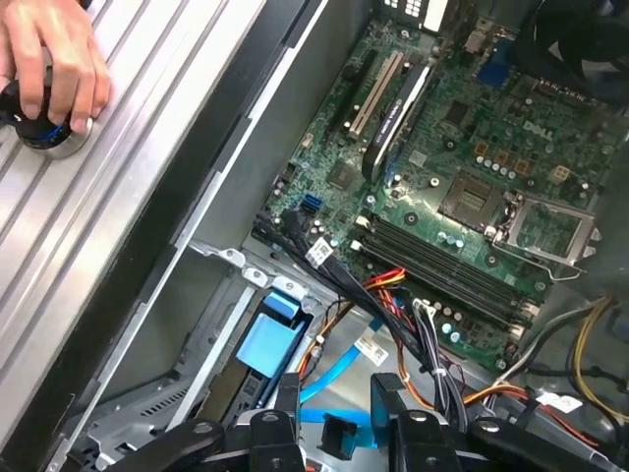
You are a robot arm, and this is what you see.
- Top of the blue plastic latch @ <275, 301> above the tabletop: 15.9 centimeters
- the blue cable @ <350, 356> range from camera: 29.1 centimeters
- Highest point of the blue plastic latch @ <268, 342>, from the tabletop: 15.4 centimeters
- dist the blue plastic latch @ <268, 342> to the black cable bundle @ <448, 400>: 13.4 centimeters
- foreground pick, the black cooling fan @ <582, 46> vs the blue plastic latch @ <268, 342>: the blue plastic latch
